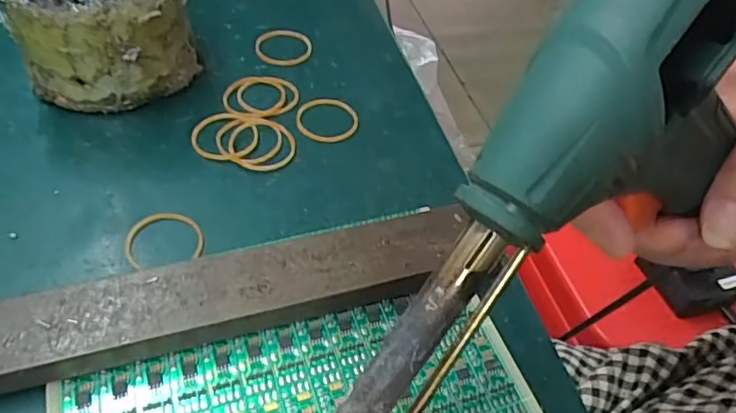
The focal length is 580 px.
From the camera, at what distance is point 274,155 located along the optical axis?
28.6 centimetres

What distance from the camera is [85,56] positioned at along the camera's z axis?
0.269m

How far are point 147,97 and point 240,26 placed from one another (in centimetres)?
8.6

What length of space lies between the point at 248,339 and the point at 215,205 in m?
0.070

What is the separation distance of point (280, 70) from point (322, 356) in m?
0.178

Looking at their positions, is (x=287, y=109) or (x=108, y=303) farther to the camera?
(x=287, y=109)

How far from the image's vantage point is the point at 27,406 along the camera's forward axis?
0.648 feet

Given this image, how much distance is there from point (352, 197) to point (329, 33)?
13.6 centimetres

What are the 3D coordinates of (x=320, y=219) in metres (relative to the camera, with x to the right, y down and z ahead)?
(-0.022, 0.006, 0.263)

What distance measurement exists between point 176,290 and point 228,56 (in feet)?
0.561

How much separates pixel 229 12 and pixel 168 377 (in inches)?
9.57

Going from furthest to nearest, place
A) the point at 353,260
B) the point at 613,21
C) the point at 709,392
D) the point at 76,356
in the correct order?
the point at 709,392 → the point at 353,260 → the point at 76,356 → the point at 613,21

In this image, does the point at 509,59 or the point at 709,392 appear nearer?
the point at 709,392

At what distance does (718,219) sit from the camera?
18.5cm

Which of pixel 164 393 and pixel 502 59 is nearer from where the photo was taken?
pixel 164 393

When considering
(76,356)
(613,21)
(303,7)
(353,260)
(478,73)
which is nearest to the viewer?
(613,21)

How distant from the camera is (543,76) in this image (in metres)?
0.153

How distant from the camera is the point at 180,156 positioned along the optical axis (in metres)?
0.284

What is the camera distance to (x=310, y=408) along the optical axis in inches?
8.07

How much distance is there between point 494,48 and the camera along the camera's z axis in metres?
1.859

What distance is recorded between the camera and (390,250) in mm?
233

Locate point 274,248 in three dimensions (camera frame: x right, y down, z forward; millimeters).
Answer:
(-37, 17, 228)

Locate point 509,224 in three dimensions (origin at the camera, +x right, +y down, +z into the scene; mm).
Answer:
(36, 5, 145)
